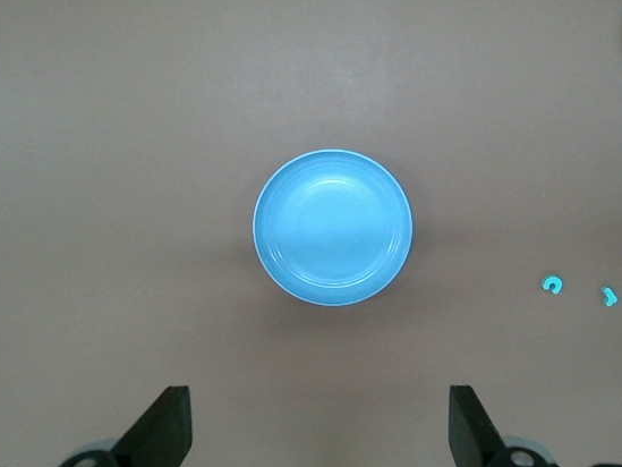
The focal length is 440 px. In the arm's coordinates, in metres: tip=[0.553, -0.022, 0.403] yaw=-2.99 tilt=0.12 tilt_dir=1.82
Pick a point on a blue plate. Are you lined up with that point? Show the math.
Blue plate: at (331, 223)
Where the gripper would land: (336, 212)
Offset right in the picture ~ -0.007 m
Offset up in the picture ~ -0.014 m
Picture right, in the arm's axes = (cos(yaw), sin(yaw)) = (cos(-2.99), sin(-2.99)) = (-0.989, -0.151)
Picture up, in the arm's axes = (-sin(yaw), cos(yaw)) = (0.151, -0.989)
Move = offset right * picture right + offset up * picture up = -0.007 * (-0.989, -0.151) + (-0.014) * (0.151, -0.989) = (0.005, 0.015) m
New position = tip + move = (0.553, -0.022) + (0.005, 0.015) = (0.558, -0.007) m
Length of the move = sqrt(0.005**2 + 0.015**2) = 0.016 m
Lined up (within 0.02 m)? 0.016 < 0.02, so yes
